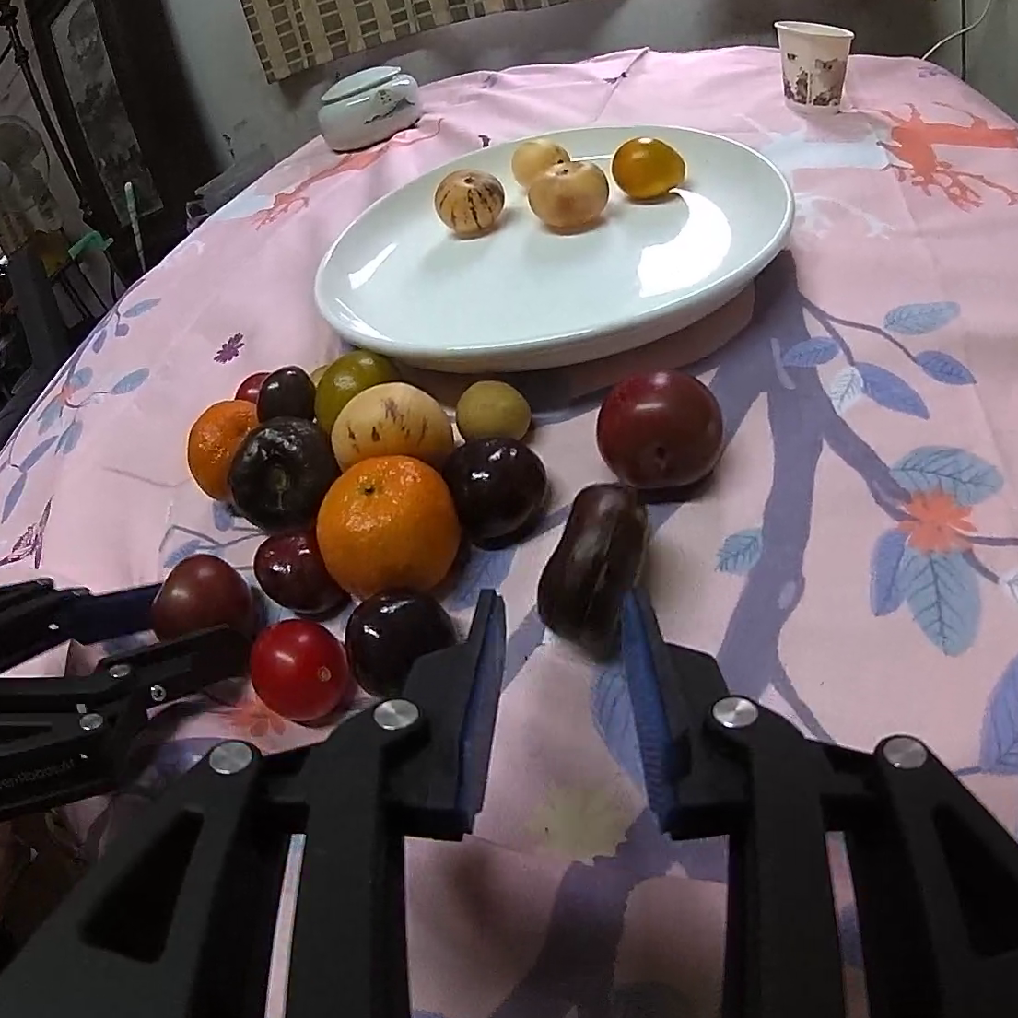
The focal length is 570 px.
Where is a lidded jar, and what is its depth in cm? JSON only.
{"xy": [370, 109], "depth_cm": 55.1}
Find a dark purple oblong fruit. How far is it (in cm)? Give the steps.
Location: (594, 567)
Endpoints: (570, 642), (618, 484)
Apparent span = √((618 − 570)² + (642 − 484)²) = 165 px
Real span ≈ 4.4 cm
Distance from the camera = focal length × real span / apparent span = 570 × 4.4 / 165 = 15.2 cm
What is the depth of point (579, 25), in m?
0.954
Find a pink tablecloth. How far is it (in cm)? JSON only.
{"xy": [990, 342], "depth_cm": 19.4}
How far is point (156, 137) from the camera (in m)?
1.138
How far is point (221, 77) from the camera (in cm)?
114.0
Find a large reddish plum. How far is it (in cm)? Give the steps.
Location: (659, 429)
Endpoints: (596, 441), (723, 424)
Apparent span = √((723 − 596)² + (441 − 424)²) = 128 px
Real span ≈ 4.0 cm
Distance from the camera = focal length × real span / apparent span = 570 × 4.0 / 128 = 17.8 cm
